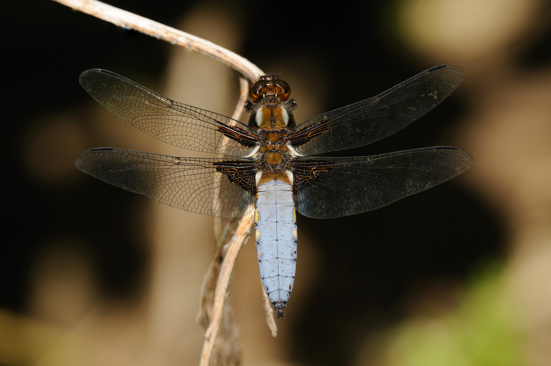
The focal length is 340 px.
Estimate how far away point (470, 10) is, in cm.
8.4
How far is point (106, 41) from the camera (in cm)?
7.6
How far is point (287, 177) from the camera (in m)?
0.07
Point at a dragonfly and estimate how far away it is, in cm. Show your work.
Location: (273, 159)
Opposite edges: (78, 156), (471, 159)
Span in the image = √((471 - 78)² + (159 - 156)²) = 393 px
Physical span ≈ 7.3 cm
Distance from the camera = focal length × physical span / span in the image = 340 × 7.3 / 393 = 6.3 cm
